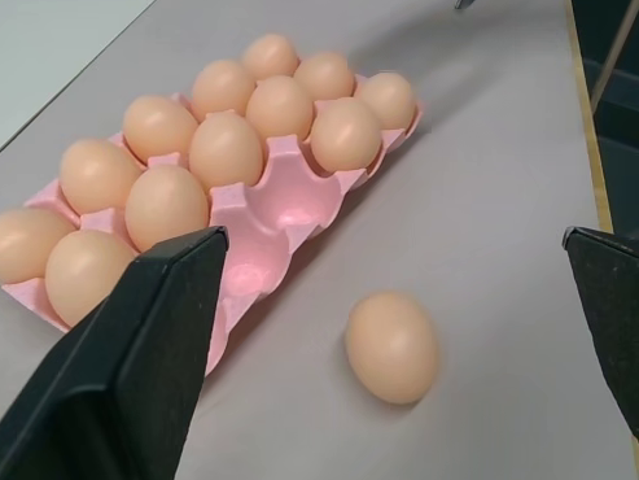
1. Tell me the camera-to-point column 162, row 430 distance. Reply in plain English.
Depth: 7.2 cm.
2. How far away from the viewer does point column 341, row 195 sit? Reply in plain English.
The camera is 25.5 cm from point column 341, row 195.
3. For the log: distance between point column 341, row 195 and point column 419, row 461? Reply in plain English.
Looks like 12.6 cm.
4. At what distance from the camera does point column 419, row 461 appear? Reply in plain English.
Close to 20.2 cm.
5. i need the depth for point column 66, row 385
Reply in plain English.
Approximately 6.1 cm.
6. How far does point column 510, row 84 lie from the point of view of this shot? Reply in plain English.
36.6 cm from the camera.
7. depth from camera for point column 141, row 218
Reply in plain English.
23.8 cm.
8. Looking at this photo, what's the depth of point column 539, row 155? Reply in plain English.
Close to 31.6 cm.
